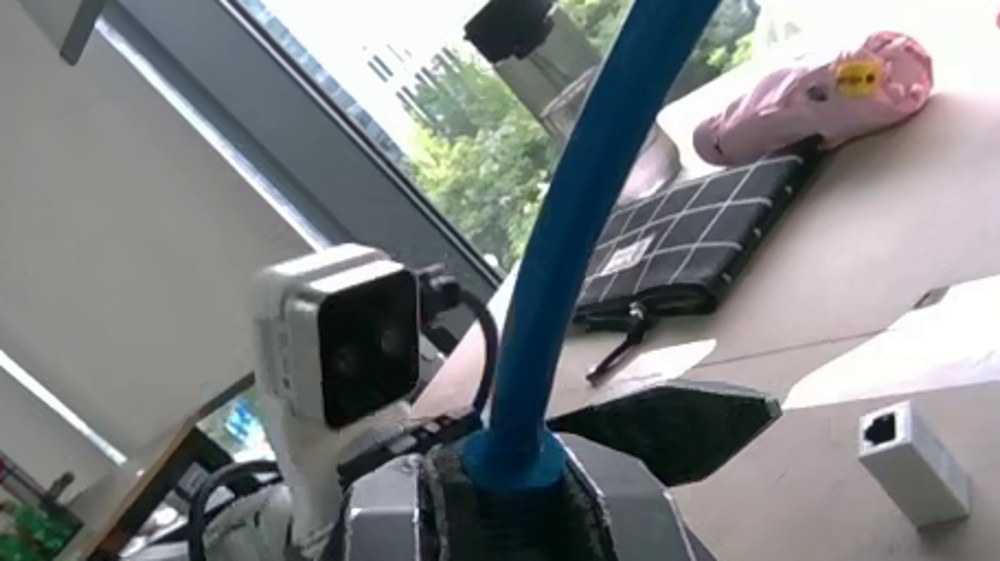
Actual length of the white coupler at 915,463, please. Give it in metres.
0.040 metres

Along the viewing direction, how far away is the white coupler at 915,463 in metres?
0.257 metres

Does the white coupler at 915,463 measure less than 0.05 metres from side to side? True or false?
true

